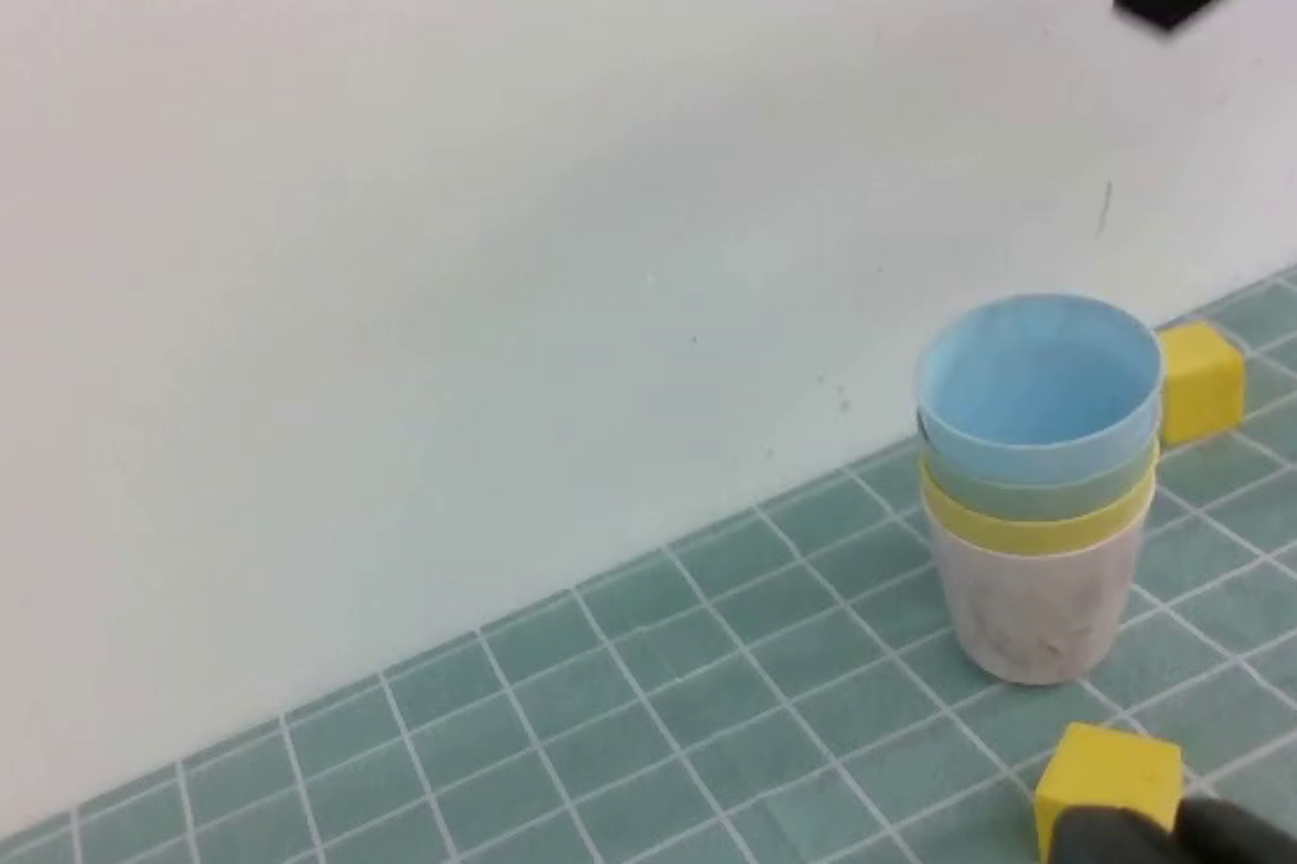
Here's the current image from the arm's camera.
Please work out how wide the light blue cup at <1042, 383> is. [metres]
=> It measures about 0.08 m.
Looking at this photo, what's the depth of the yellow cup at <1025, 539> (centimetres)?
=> Estimated at 49 cm.
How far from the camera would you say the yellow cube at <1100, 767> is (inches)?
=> Roughly 18 in from the viewpoint.
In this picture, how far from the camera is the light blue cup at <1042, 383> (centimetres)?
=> It's 50 cm away.
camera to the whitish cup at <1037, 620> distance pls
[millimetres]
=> The depth is 517 mm.
